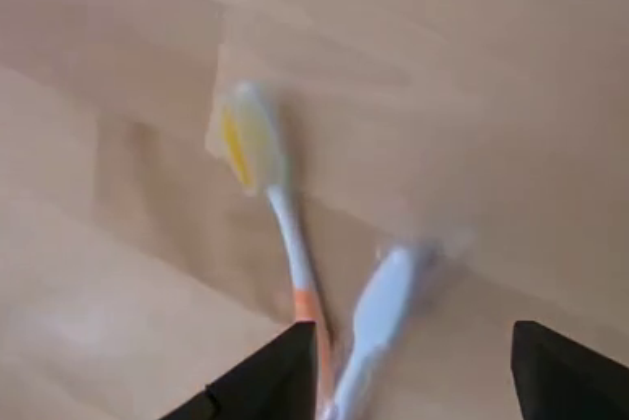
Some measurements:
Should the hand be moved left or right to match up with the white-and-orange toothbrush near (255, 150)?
Left.
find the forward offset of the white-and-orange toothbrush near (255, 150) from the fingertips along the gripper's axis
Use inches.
2.7 inches.
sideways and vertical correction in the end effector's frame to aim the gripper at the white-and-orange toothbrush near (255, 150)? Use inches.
Left 1.8 inches, then up 1.1 inches.
